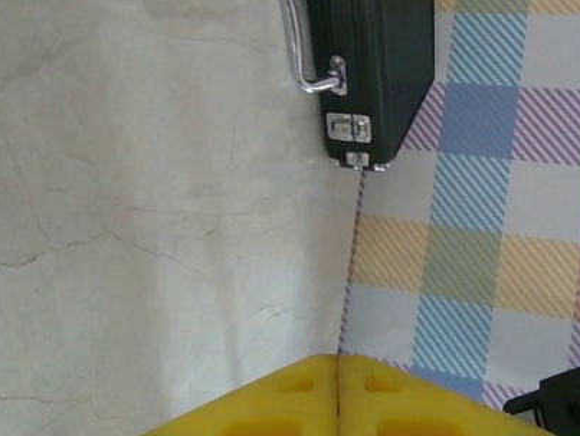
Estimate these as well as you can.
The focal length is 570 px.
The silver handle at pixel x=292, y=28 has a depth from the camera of 43.4 centimetres.
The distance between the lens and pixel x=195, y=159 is 35.4 centimetres.
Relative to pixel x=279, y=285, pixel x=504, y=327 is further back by 16.0 centimetres.
